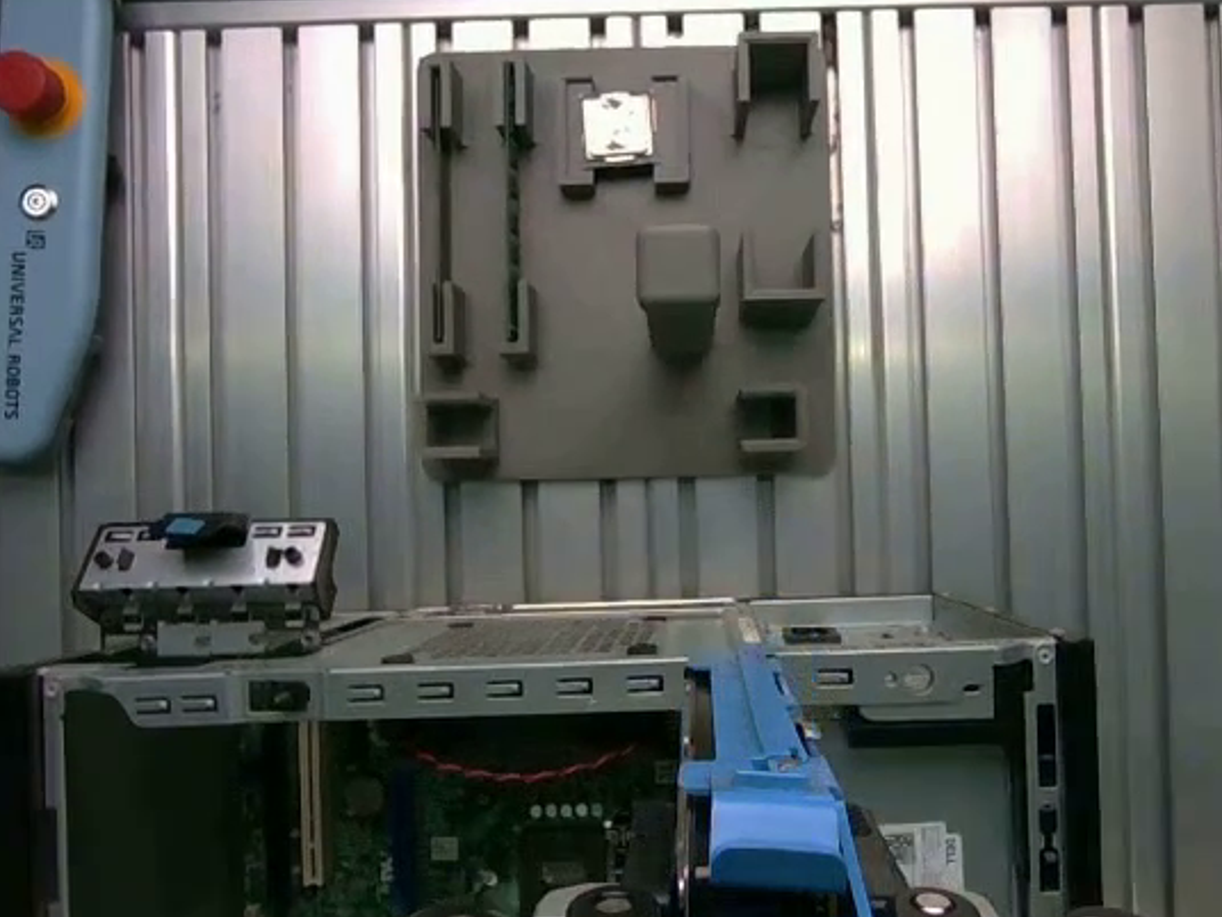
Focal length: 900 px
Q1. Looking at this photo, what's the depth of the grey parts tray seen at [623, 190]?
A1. I'd estimate 45.3cm.

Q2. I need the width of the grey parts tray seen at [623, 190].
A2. Looks like 19.8cm.

